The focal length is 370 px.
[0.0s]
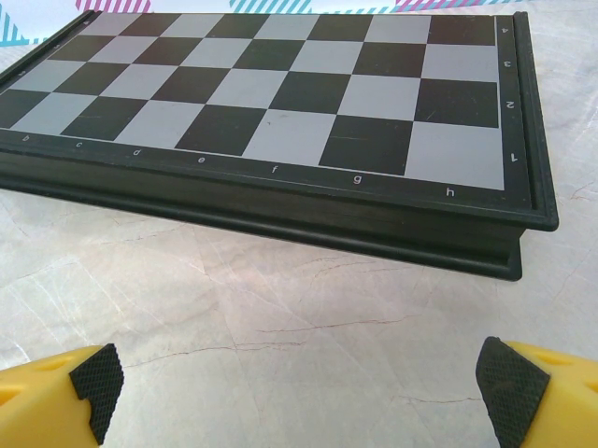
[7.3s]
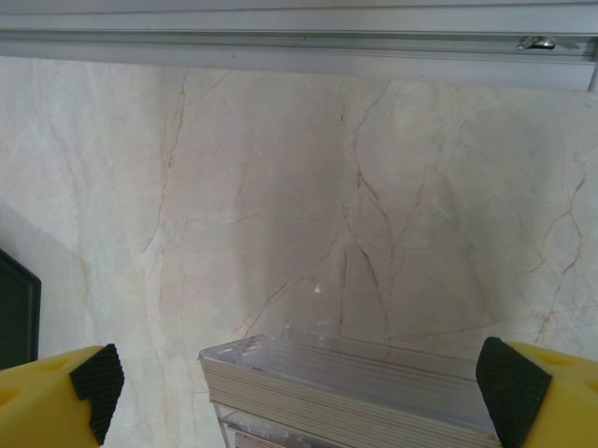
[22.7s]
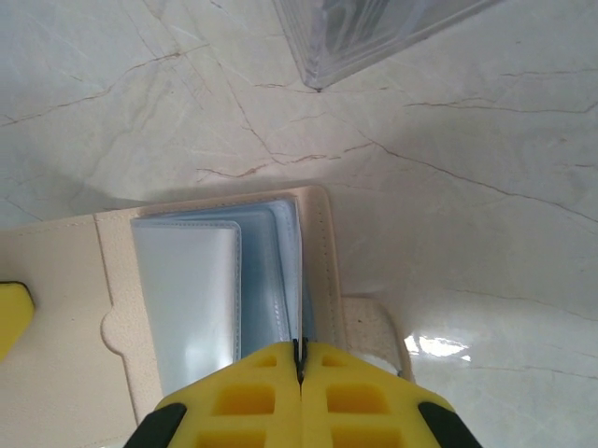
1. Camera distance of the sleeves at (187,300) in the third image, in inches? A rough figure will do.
5
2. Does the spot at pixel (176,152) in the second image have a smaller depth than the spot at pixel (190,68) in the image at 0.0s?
yes
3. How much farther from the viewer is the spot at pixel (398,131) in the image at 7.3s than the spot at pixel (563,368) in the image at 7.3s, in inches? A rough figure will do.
3
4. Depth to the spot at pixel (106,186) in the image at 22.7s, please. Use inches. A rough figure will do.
6
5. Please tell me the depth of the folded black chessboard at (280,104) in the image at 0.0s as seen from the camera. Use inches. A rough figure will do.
8
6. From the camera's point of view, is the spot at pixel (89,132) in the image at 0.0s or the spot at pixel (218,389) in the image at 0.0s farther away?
spot at pixel (89,132) in the image at 0.0s
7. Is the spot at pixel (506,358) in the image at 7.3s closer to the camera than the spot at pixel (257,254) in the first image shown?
yes
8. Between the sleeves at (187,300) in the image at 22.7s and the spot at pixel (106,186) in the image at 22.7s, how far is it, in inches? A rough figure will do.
3
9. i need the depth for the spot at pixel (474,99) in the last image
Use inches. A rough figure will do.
4
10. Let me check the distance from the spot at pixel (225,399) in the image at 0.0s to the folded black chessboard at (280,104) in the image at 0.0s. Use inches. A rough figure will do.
6
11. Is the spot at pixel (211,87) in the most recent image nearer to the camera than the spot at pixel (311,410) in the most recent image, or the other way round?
spot at pixel (311,410) in the most recent image
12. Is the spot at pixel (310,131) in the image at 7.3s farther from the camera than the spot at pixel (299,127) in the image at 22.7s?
yes
